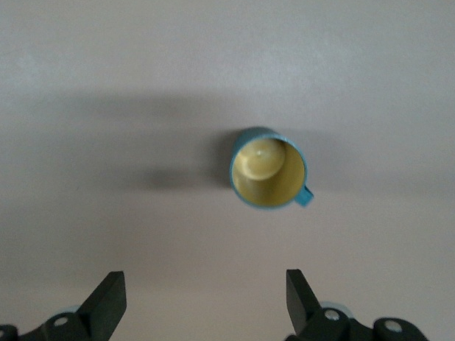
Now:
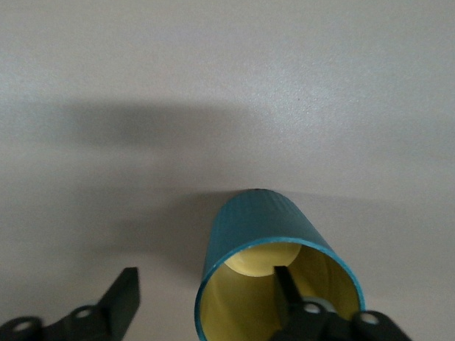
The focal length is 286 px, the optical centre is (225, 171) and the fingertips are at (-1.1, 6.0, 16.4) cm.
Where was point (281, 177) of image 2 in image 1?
[271, 119]
